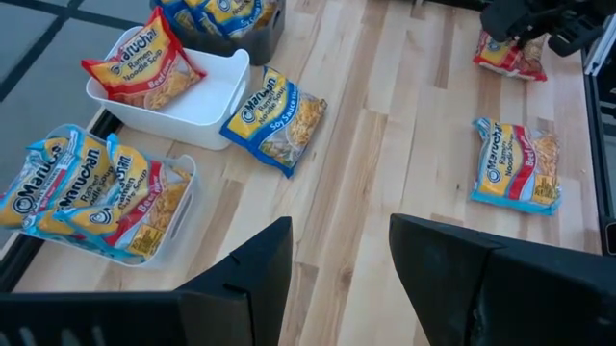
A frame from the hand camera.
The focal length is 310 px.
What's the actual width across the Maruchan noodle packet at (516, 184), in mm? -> 103 mm
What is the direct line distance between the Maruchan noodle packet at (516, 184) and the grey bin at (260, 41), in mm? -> 432 mm
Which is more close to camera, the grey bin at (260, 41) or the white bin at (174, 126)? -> the white bin
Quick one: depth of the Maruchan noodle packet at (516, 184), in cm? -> 42.1 cm
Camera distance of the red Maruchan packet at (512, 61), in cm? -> 50.9 cm
